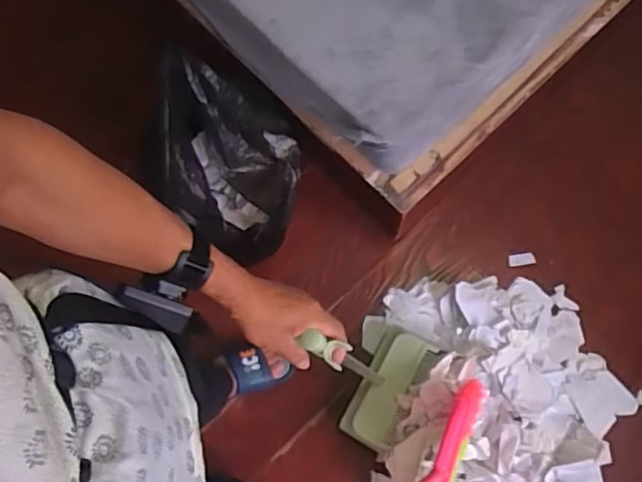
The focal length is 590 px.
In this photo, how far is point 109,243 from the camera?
48.5 cm

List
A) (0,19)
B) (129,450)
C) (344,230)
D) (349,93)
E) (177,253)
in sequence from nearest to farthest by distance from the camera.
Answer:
(129,450)
(177,253)
(349,93)
(344,230)
(0,19)

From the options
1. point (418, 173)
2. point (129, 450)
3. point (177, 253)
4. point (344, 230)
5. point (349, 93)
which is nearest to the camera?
point (129, 450)

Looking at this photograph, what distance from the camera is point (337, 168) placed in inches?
55.73

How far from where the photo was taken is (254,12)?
3.685ft

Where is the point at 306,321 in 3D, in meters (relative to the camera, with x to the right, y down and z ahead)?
(-0.015, 0.083, 0.606)

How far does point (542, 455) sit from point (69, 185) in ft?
3.87

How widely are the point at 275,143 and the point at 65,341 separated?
0.94 meters

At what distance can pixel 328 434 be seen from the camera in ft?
4.46

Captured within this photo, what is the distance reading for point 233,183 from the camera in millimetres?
1244

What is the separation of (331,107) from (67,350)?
807mm

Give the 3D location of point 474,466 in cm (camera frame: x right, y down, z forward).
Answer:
(32.9, 48.6, 126.3)

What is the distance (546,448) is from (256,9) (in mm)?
1094

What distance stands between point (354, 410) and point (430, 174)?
1.750ft

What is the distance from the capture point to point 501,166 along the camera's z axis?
4.701 ft

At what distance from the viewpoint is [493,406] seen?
4.210 feet

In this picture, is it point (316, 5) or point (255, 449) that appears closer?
point (316, 5)

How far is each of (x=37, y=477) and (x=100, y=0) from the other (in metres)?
1.65

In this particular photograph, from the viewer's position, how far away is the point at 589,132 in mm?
1521

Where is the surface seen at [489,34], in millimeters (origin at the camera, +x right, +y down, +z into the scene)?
(320, -392, 1112)

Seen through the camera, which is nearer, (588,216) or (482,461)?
(482,461)

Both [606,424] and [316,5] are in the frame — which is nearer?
[316,5]

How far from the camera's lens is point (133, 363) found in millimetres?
453
